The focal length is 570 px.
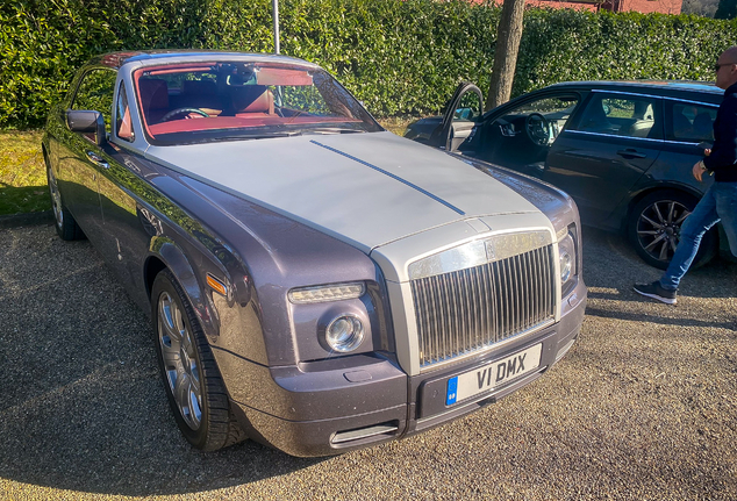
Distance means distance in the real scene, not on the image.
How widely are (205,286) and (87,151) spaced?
221 cm

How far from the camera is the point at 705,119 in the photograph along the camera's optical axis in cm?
491

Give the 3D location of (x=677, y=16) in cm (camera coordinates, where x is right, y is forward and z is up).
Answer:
(789, 1444, 597)

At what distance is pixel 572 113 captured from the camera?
19.3 feet

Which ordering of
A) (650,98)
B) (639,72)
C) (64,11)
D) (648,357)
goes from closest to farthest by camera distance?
(648,357)
(650,98)
(64,11)
(639,72)

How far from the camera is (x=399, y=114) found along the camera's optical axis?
12.0 m

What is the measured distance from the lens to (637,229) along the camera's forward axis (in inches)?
212

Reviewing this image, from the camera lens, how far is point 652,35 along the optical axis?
14.0 metres

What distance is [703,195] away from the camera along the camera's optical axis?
4422 millimetres

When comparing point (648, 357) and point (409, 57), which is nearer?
point (648, 357)

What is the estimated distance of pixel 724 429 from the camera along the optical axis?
301cm

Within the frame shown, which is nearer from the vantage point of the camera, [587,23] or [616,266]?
[616,266]

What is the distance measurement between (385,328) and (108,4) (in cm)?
810

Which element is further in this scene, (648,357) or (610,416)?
(648,357)

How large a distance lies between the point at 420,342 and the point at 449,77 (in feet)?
35.4

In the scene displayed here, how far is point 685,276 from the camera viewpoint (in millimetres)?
5219

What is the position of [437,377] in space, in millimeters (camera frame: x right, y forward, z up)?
(277, 2268, -508)

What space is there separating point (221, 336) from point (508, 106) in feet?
17.0

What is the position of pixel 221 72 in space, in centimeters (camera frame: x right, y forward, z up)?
(-102, 393, 124)

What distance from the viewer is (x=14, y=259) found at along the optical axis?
502cm

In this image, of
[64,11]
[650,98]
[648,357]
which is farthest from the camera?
[64,11]

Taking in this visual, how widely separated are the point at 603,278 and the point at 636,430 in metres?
2.30

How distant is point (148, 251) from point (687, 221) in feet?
13.0
